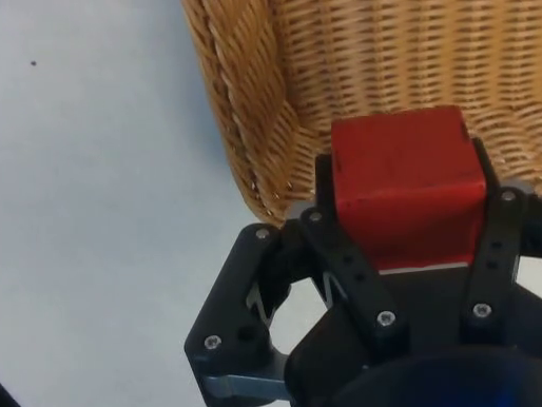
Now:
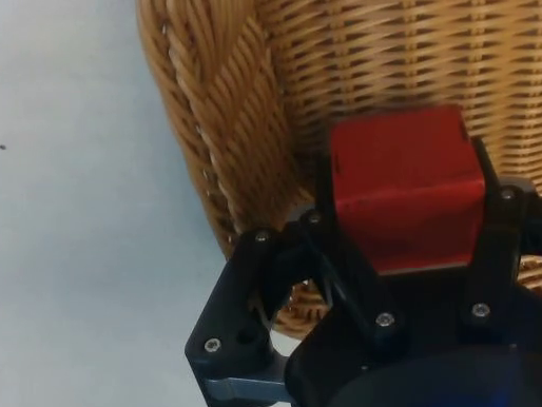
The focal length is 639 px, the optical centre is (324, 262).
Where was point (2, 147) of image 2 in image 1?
[33, 63]
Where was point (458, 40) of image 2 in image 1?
out of view
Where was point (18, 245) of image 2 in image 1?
[40, 160]
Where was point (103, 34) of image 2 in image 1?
out of view
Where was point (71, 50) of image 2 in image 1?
out of view
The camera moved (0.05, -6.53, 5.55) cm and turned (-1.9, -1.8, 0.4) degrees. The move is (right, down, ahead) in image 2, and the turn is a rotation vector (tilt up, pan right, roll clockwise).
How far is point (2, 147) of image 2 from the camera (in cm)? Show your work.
Same point in image 1: (33, 63)
Lens distortion: small
Without the rotation = (33, 63) rotated by (1.9, 1.8, -0.4) degrees = (52, 44)
Disparity in y = 44 - 147 = -103 px
Pixels from centre = 44 - 262 = -218 px
Depth = (focal length * move down - pixels from centre * move ahead) / disparity = (639 * (-6.53) - (-218) * 5.55) / (-103) = (-4172.67 - (-1209.9)) / (-103) = -2962.77 / (-103) = 28.8 cm
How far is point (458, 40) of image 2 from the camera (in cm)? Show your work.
Same point in image 1: out of view, so can't triangulate
Estimated depth: about 24.6 cm
